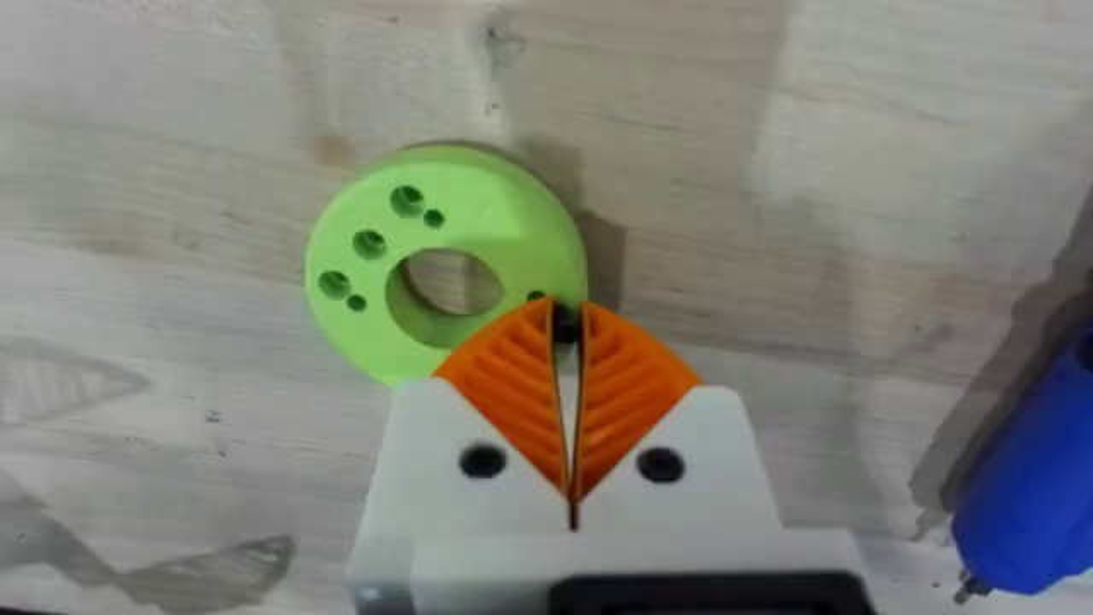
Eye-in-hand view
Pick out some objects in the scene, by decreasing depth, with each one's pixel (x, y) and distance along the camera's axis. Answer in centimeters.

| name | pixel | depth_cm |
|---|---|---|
| blue screwdriver | [1023, 520] | 22.0 |
| green plastic ring | [480, 204] | 16.1 |

